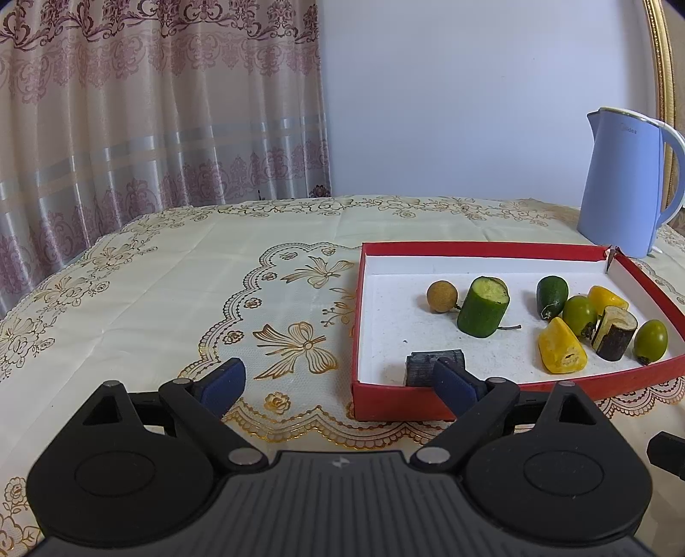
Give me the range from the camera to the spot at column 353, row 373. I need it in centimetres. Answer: 16.9
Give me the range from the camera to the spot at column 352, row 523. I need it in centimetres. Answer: 4.0
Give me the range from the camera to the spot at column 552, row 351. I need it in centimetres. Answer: 18.7
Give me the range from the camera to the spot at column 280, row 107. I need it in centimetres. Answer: 104.4
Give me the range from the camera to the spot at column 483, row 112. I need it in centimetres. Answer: 94.1
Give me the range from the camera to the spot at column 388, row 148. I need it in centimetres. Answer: 115.9
